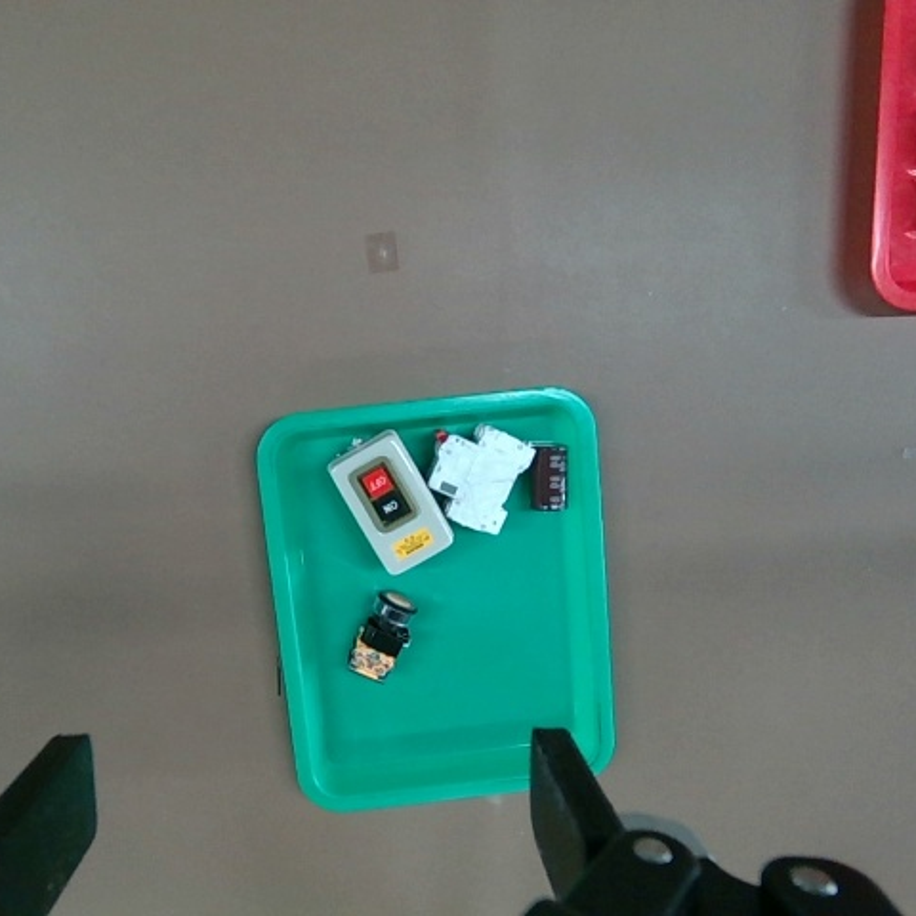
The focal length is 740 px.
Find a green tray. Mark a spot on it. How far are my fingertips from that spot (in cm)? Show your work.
Where the fingertips would meet: at (316, 746), depth ≈ 16.4 cm
Green tray: at (506, 657), depth ≈ 62.2 cm
Forward = object depth − fingertip depth = 62.2 − 16.4 = 45.8 cm
Right of the fingertips ≈ 13.1 cm
Down from the fingertips ≈ 9.9 cm
Straight-line distance = √(forward² + right² + down²) = √(45.8² + 13.1² + 9.9²) = 48.7 cm
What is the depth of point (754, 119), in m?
0.568
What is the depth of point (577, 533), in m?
0.599
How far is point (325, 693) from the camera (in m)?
0.622
